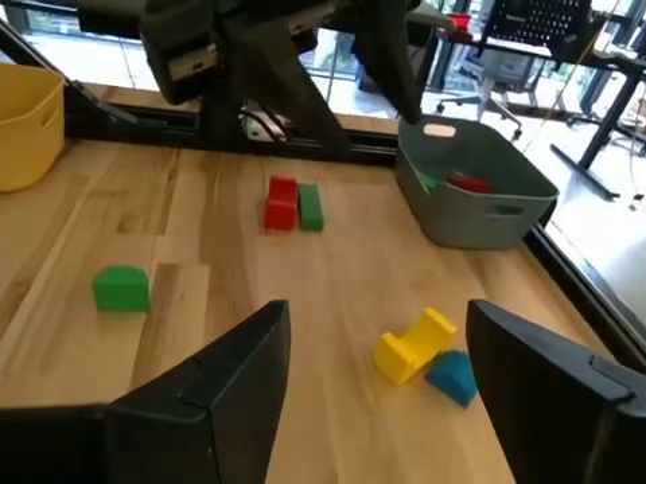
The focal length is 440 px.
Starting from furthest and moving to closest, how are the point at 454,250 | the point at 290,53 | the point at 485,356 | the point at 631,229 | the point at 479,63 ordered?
the point at 479,63
the point at 631,229
the point at 454,250
the point at 290,53
the point at 485,356

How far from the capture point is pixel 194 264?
0.396 m

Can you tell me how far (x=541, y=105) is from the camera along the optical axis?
11.299 ft

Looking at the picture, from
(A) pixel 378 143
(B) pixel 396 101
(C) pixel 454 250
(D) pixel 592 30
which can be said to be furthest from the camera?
(D) pixel 592 30

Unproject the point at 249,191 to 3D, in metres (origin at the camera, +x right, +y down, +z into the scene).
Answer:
(-0.083, -0.057, 0.505)

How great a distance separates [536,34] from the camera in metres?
1.994

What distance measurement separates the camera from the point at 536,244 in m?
0.500

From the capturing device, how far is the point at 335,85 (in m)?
3.222

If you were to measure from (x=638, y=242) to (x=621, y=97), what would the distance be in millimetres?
1091

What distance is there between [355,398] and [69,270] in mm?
253

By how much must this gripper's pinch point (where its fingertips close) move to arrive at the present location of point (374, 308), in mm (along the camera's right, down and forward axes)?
(31, 40, 280)

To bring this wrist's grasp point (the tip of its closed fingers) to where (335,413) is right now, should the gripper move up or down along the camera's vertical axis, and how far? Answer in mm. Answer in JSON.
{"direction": "down", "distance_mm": 99}

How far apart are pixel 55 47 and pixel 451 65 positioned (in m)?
2.702

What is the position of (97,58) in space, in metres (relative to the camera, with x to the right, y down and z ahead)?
(-1.363, -1.113, 2.703)

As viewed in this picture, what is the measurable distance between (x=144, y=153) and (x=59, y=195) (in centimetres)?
11.9

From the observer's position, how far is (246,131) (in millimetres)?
572

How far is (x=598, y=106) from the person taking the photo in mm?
3507

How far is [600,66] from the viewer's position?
2229mm

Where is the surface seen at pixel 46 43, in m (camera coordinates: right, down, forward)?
(-1.714, -1.232, 2.778)

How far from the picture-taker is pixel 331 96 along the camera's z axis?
3034 mm

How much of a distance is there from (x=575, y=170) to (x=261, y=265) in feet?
10.473

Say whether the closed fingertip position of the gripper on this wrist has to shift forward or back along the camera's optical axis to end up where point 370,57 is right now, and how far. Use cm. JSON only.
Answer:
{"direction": "forward", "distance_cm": 14.8}

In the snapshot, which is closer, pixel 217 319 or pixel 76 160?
pixel 217 319

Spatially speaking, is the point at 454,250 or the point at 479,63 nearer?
the point at 454,250

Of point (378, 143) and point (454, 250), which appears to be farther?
point (378, 143)

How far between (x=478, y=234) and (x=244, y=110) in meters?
0.321

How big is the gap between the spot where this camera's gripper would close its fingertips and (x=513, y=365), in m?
0.035
